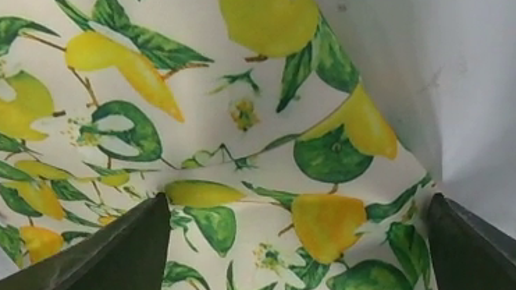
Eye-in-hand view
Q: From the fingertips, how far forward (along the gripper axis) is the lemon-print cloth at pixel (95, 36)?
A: The lemon-print cloth at pixel (95, 36) is 2.4 centimeters ahead.
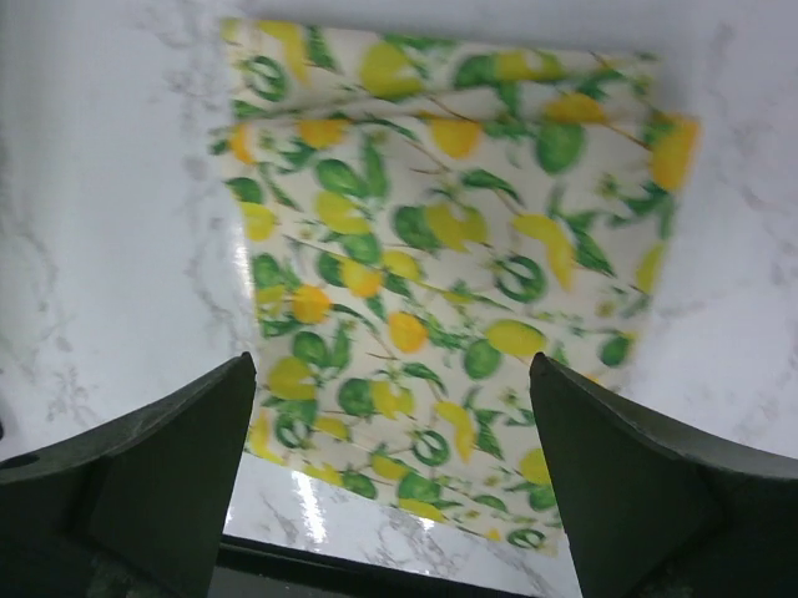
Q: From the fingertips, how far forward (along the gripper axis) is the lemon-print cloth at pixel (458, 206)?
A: The lemon-print cloth at pixel (458, 206) is 6.8 centimeters ahead.
